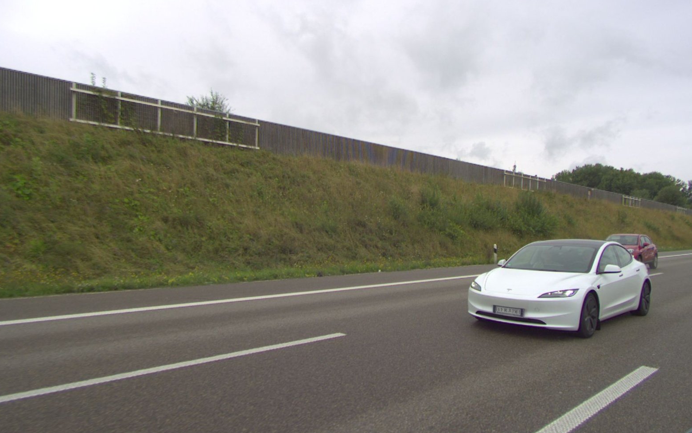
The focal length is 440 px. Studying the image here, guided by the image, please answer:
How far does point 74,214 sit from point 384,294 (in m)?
11.8

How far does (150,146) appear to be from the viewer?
21473mm

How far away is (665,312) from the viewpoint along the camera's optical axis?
872cm

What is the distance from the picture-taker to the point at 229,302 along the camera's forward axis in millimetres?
9164

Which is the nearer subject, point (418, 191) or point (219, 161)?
point (219, 161)

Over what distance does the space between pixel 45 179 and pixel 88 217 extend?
8.19 feet

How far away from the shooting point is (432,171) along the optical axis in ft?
134

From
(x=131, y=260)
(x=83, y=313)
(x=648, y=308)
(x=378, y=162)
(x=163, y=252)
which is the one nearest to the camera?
(x=83, y=313)

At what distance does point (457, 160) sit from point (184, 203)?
3088 cm

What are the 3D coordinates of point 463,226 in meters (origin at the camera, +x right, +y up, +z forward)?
(7.62, -0.64, 28.82)

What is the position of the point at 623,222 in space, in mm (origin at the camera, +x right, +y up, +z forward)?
(36768, -803, 59763)

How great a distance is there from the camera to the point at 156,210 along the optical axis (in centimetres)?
1762

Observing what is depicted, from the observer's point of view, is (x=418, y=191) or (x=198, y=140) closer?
(x=198, y=140)

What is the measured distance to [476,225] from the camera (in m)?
32.4

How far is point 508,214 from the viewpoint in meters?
35.9

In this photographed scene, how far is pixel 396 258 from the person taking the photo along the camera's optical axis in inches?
899

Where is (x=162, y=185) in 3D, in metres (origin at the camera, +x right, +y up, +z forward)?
(-8.13, 1.34, 19.26)

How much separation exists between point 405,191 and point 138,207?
19.6 m

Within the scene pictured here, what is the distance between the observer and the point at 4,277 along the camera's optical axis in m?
10.5

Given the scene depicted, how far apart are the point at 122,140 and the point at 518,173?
43247 mm

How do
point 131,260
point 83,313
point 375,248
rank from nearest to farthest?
point 83,313
point 131,260
point 375,248

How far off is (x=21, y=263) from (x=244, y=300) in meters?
8.11

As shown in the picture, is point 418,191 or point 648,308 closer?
point 648,308
